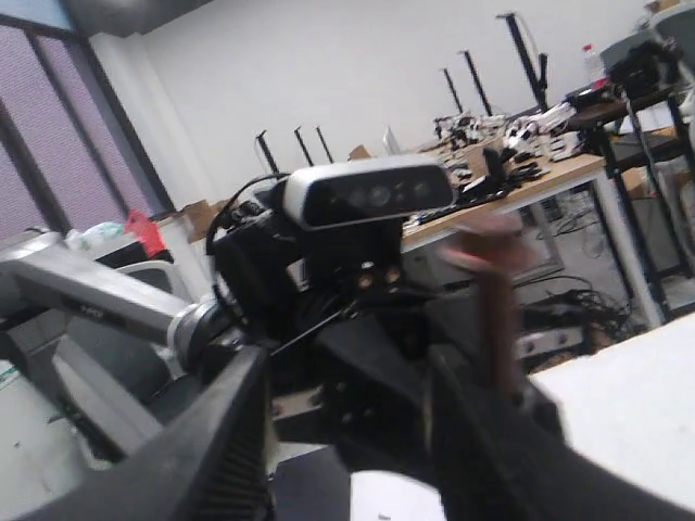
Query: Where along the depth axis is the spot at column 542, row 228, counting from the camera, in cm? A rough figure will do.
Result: 302 cm.
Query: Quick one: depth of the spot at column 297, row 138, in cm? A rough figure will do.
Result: 457 cm.
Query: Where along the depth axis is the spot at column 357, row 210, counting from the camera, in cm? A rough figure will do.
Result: 23 cm.
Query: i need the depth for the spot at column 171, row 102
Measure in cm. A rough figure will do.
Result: 473 cm.
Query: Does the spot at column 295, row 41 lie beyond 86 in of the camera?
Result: Yes.
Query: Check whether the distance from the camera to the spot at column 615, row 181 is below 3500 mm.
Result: Yes.
